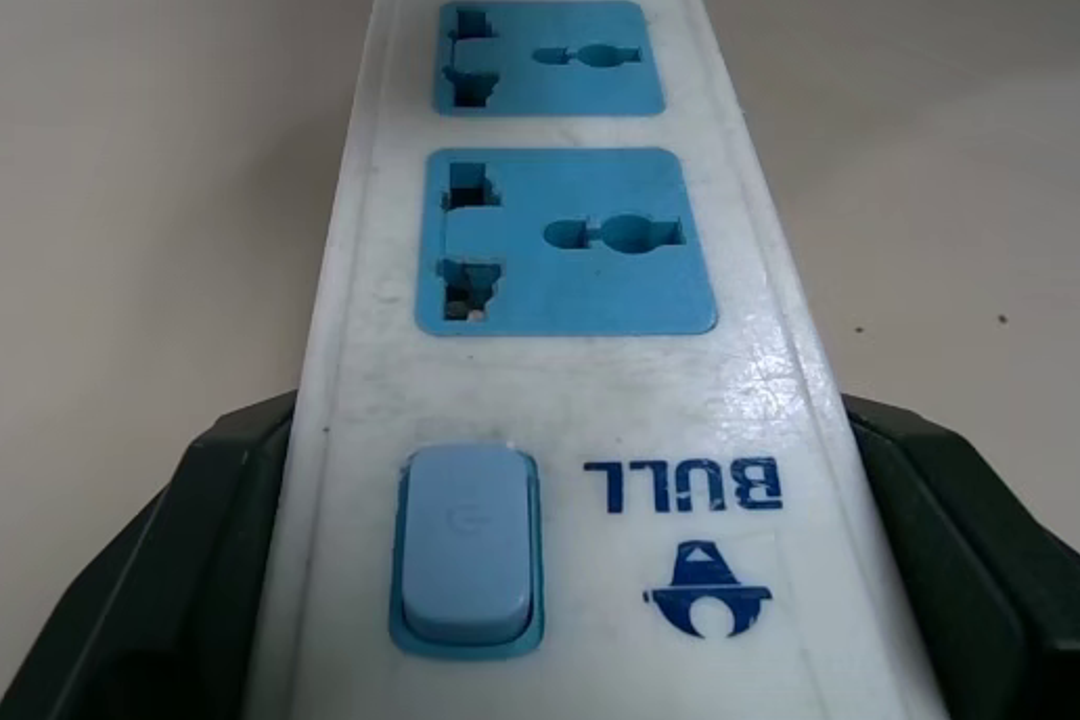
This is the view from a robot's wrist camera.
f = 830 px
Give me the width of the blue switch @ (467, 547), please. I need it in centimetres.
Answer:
1.2 cm
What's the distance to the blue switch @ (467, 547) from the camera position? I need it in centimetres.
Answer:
6.9 cm
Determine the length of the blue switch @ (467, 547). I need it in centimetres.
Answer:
1.8 cm
